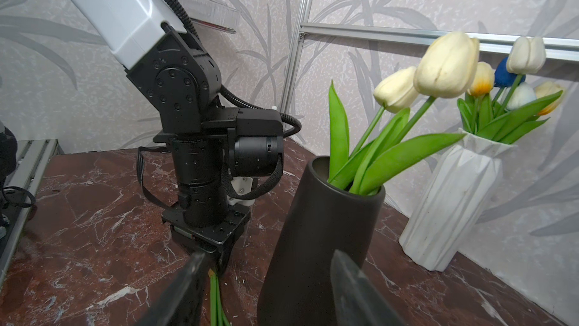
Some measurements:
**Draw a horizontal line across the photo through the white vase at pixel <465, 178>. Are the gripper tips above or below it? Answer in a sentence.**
In the photo, the gripper tips are below the white vase at pixel <465, 178>.

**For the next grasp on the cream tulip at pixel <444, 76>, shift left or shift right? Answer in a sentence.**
To bring the tool in line with the cream tulip at pixel <444, 76>, nudge it right.

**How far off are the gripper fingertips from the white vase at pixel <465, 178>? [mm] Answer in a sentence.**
The separation between the fingertips and the white vase at pixel <465, 178> measures 402 mm.

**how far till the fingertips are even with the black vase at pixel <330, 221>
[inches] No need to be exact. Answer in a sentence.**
In the pointing direction, the distance still to close between the jaws and the black vase at pixel <330, 221> is 3 in.

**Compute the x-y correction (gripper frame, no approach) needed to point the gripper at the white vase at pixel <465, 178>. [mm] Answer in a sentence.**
Move the gripper 320 mm to the right and 117 mm down.

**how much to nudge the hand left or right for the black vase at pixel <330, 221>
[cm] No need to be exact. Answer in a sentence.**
Taken left-right from the claw, the black vase at pixel <330, 221> is located 5 cm to the right.

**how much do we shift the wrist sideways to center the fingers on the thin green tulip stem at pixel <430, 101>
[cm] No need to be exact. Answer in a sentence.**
The lateral shift required before the jaws line up with the thin green tulip stem at pixel <430, 101> is 14 cm to the right.

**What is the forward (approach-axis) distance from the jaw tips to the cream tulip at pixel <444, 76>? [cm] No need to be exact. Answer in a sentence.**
Counting only the direction the gripper points, the cream tulip at pixel <444, 76> is ahead of the jaw tips by 9 cm.

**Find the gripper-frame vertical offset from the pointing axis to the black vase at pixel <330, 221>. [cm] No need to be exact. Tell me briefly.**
The gripper should go 5 cm down.

